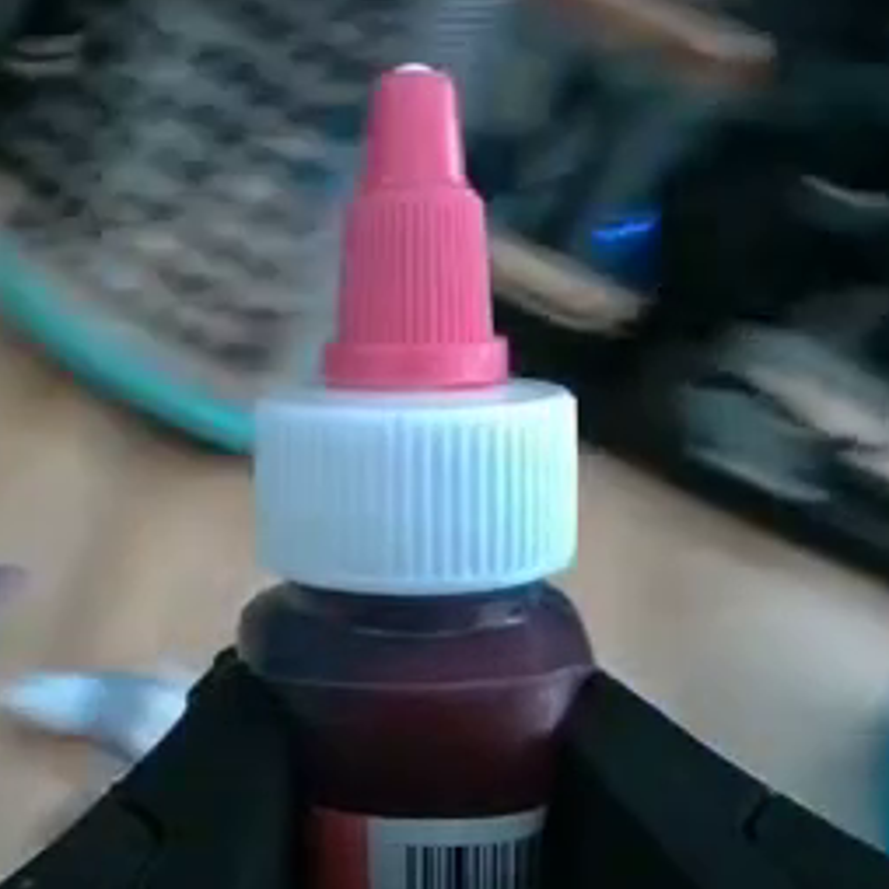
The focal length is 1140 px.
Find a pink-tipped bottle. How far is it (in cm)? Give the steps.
Pixel: (414, 645)
Edges: (246, 613), (571, 607)
Size in the image = √((571 - 246)² + (613 - 607)²) = 325 px
Actual size ≈ 2.7 cm
Depth = focal length × actual size / size in the image = 1140 × 2.7 / 325 = 9.5 cm
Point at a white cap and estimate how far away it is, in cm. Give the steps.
Pixel: (414, 484)
Edges: (257, 488), (575, 488)
Size in the image = 575 - 257 = 318 px
Actual size ≈ 2.5 cm
Depth = focal length × actual size / size in the image = 1140 × 2.5 / 318 = 9.0 cm
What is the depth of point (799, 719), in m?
0.43
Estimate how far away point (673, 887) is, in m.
0.07
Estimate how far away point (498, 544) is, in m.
0.09
